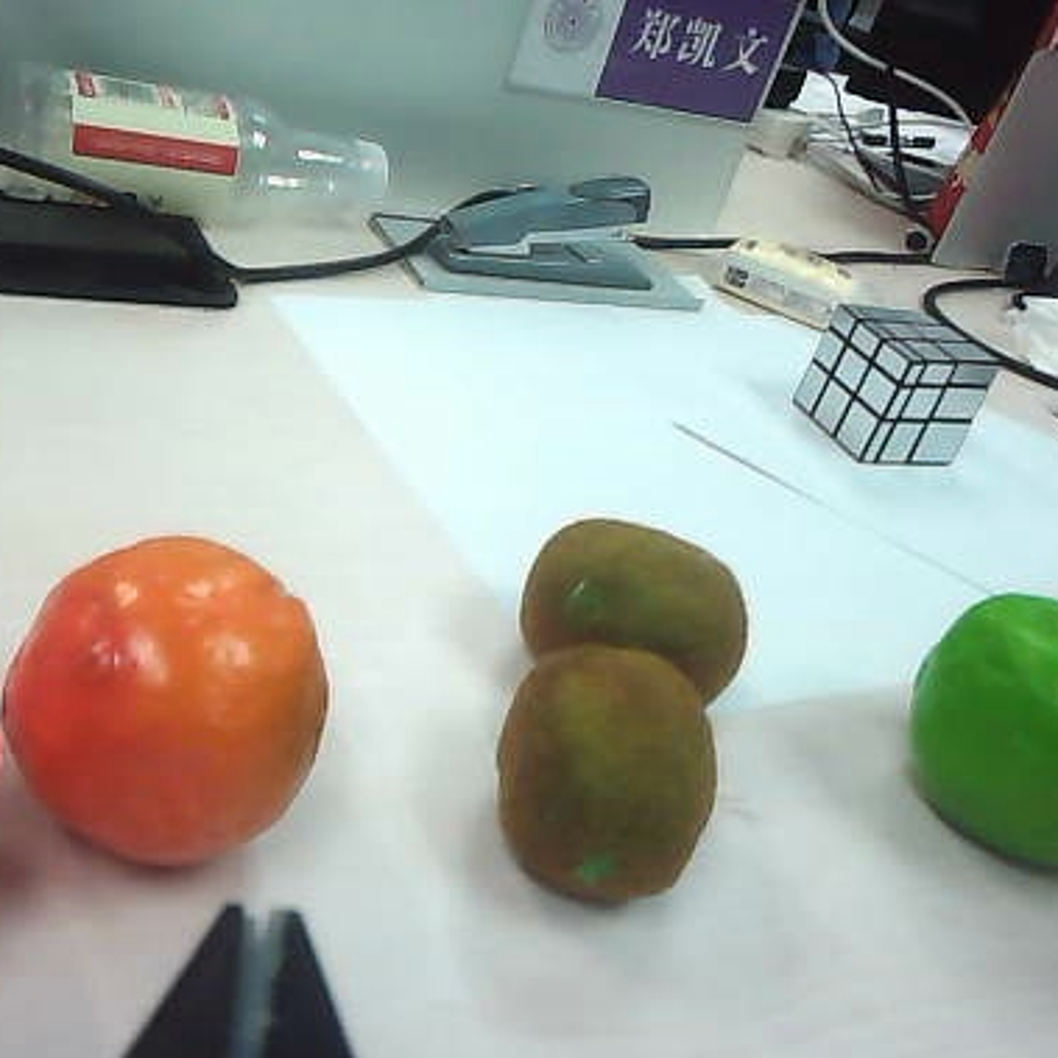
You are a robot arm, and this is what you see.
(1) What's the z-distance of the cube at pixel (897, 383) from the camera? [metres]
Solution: Close to 0.598 m.
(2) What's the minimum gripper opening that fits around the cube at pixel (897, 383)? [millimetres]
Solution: 83 mm wide.
